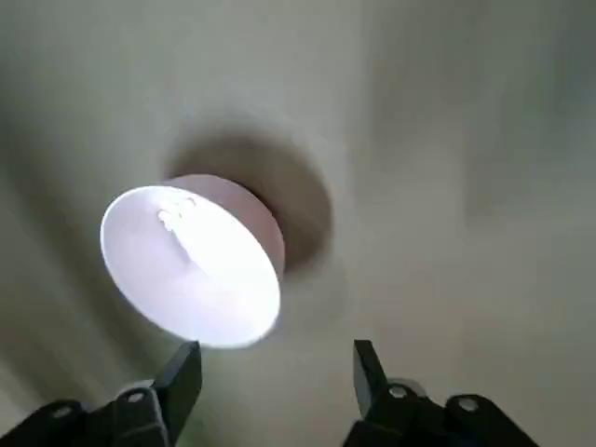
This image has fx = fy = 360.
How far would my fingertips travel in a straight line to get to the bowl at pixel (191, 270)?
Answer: 127 mm away.
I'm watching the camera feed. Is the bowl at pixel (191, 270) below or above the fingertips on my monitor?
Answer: The bowl at pixel (191, 270) appears above the fingertips in the picture.
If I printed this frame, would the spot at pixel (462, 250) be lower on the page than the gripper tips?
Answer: No.
